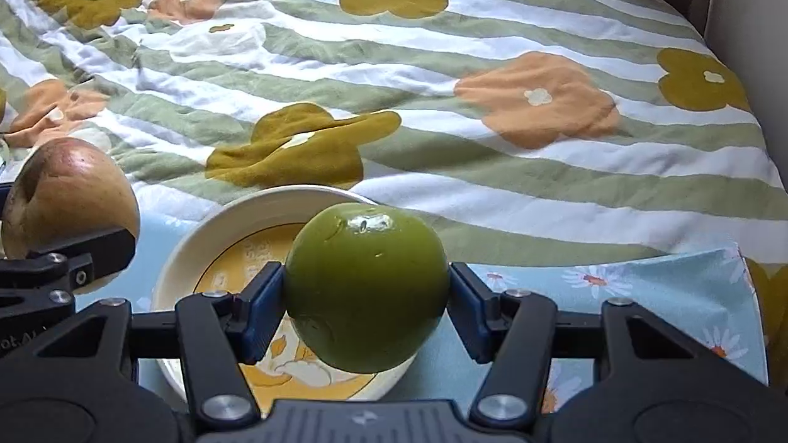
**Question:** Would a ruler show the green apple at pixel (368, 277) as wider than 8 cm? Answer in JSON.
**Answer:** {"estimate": false}

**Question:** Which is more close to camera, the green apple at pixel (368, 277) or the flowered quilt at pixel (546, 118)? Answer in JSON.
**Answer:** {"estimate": "green apple"}

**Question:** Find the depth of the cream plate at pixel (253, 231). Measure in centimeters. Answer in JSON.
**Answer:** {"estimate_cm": 37.4}

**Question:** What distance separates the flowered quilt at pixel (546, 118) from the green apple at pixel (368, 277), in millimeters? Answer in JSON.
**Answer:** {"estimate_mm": 670}

